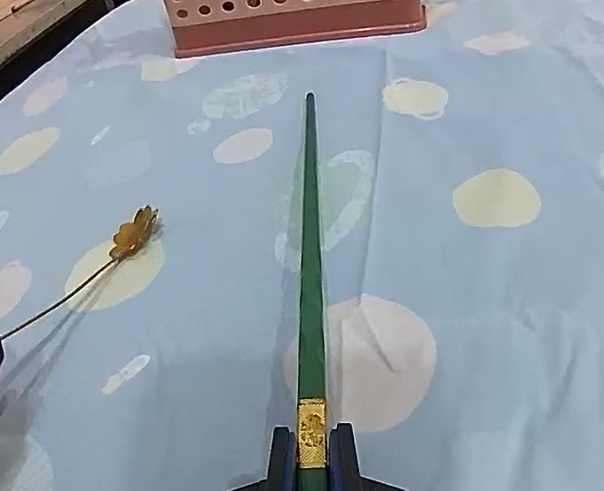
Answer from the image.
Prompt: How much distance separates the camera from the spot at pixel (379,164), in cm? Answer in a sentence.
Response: The depth of the spot at pixel (379,164) is 23.0 centimeters.

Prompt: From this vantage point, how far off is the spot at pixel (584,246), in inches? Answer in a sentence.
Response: Relative to the camera, the spot at pixel (584,246) sits at a depth of 6.8 inches.

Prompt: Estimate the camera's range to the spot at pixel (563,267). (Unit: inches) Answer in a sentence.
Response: From the lens, the spot at pixel (563,267) is about 6.6 inches away.

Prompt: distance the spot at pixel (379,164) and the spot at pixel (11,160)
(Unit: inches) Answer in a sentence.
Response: The 3D distance between the spot at pixel (379,164) and the spot at pixel (11,160) comes to 10.1 inches.

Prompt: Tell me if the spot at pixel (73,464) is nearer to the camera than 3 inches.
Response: no

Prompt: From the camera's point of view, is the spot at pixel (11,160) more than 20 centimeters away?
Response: yes

